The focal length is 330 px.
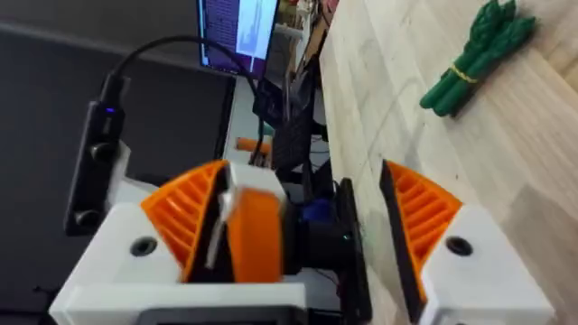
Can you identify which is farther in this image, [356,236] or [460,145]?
[356,236]

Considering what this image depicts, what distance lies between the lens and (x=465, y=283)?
0.318 ft

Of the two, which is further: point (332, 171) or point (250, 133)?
point (250, 133)

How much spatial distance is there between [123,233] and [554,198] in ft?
0.717

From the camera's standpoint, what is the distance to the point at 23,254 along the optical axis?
187.5cm

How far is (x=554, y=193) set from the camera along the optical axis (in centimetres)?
18.7

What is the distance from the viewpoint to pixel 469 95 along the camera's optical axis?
0.269 meters

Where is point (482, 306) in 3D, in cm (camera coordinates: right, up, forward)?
(5.2, -4.1, 9.0)

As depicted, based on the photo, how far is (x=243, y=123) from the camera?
286.3cm

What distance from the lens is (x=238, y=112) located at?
2.916m

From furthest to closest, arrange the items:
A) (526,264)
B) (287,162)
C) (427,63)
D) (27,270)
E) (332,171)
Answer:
(27,270)
(287,162)
(332,171)
(427,63)
(526,264)

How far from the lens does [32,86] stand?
8.139 ft

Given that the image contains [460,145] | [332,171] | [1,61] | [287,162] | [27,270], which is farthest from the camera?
[1,61]

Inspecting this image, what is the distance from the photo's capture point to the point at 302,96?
885mm

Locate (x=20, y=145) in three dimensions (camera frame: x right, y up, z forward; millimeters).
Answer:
(-1828, 81, 2211)

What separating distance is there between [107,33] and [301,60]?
2.124m

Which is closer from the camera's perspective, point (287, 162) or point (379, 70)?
point (379, 70)

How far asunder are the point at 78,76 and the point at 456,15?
3.036m

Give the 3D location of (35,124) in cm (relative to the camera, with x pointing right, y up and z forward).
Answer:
(-181.1, 23.8, 232.2)

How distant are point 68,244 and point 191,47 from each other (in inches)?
75.18

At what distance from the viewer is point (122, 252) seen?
0.108 m

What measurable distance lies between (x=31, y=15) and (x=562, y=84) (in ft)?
11.597

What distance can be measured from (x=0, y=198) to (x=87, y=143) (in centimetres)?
236.4
